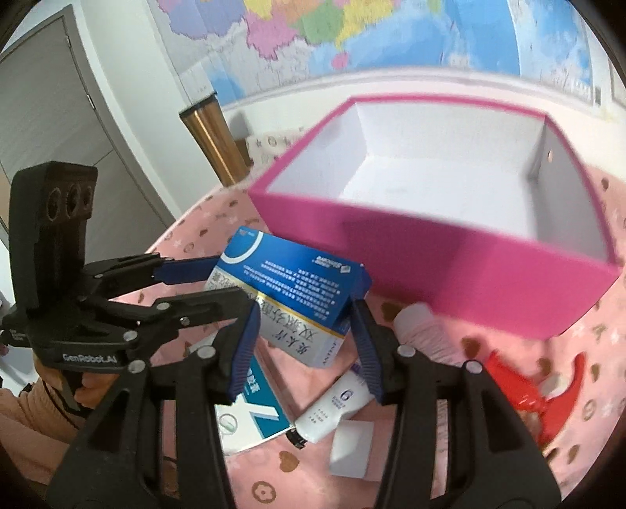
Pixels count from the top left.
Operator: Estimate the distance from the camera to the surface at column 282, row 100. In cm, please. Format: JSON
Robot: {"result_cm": 41.8}
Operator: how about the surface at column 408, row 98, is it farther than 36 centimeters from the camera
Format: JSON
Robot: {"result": false}
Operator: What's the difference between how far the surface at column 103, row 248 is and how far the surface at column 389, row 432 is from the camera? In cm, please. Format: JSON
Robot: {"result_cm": 88.0}
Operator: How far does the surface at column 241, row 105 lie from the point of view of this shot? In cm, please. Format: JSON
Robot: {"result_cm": 48.5}
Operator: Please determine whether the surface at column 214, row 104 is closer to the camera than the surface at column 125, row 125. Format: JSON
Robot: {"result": true}
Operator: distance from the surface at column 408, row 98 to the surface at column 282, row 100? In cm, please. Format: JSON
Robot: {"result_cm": 26.0}
